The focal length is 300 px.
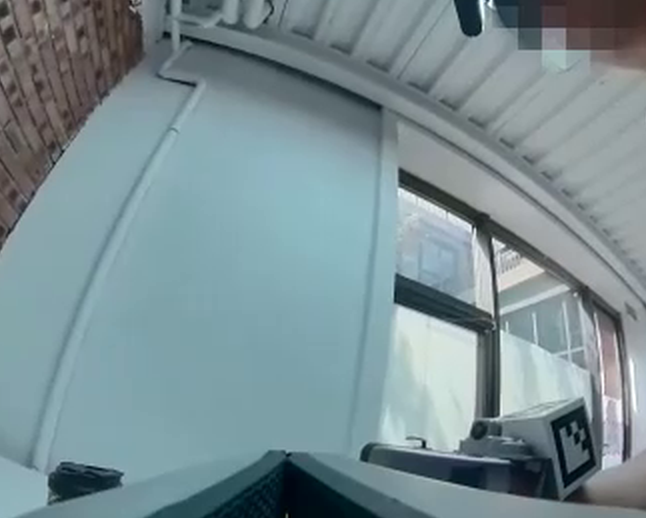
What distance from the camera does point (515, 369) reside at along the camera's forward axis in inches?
71.87

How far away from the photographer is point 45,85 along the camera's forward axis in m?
0.682

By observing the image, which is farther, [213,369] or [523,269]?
[523,269]

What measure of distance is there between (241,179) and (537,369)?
2341mm

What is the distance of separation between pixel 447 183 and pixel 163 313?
1982mm

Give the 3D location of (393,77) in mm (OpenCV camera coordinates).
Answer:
(442, -1117, 1762)

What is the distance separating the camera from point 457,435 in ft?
4.754

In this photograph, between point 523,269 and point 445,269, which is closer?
point 445,269

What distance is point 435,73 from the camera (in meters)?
1.729

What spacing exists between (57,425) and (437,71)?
2428mm

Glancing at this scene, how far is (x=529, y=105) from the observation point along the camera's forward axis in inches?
68.75

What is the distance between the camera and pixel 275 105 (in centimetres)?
142.1

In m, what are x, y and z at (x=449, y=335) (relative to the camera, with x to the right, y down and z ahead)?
(0.750, 0.429, 1.703)

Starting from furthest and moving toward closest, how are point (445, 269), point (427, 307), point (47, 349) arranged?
point (445, 269) > point (427, 307) > point (47, 349)

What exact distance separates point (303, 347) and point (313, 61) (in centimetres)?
148.7

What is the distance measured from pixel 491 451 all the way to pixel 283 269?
0.895m

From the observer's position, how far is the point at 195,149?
1.121 metres

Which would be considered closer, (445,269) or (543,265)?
(445,269)

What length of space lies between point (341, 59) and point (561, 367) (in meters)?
2.748

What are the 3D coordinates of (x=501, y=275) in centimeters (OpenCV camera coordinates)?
(132.6, 8.8, 213.5)

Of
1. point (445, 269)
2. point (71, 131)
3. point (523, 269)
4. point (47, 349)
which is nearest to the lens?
point (47, 349)

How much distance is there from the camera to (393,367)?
57.63 inches

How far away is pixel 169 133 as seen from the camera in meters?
1.088
